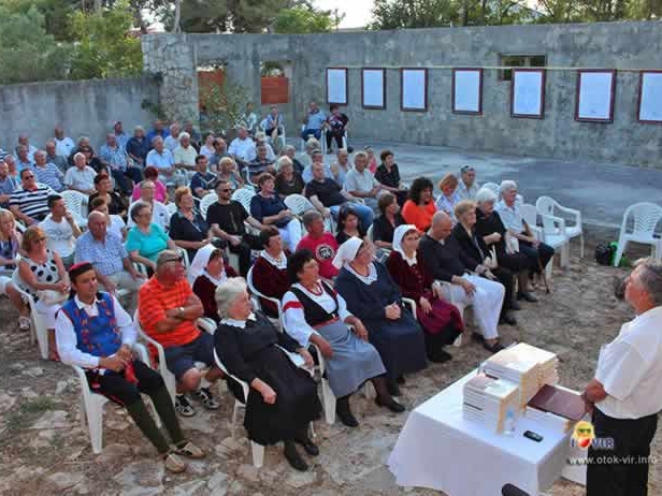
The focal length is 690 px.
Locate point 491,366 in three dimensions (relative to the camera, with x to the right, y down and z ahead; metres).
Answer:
(0.81, 0.60, 3.50)

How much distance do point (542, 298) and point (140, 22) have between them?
24.2 m

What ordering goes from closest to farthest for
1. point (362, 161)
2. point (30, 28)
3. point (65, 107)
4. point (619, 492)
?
point (619, 492) < point (362, 161) < point (65, 107) < point (30, 28)

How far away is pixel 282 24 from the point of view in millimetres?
24343

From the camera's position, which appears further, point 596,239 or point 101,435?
point 596,239

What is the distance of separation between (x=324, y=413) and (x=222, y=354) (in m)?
1.03

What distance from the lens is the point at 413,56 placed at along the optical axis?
1551 centimetres

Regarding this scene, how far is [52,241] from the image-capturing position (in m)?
6.28

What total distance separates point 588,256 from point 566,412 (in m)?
5.03

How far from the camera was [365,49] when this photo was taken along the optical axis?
53.8ft

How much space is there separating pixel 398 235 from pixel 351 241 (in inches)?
27.7

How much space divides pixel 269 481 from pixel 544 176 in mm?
9342

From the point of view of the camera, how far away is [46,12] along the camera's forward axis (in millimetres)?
22050

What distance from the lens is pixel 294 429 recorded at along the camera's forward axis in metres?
4.07

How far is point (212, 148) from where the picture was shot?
1069 centimetres

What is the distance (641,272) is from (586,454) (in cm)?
96

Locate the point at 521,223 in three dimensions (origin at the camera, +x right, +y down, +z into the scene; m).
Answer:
(1.89, -0.24, 6.86)

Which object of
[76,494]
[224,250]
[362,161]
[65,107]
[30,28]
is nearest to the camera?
[76,494]

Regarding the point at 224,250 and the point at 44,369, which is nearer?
the point at 44,369

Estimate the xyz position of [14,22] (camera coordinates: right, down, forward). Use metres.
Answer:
(-7.79, -5.57, 16.94)

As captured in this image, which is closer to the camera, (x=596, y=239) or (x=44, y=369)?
(x=44, y=369)

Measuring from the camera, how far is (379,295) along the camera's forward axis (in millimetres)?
4992

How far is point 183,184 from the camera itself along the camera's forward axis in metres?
10.4
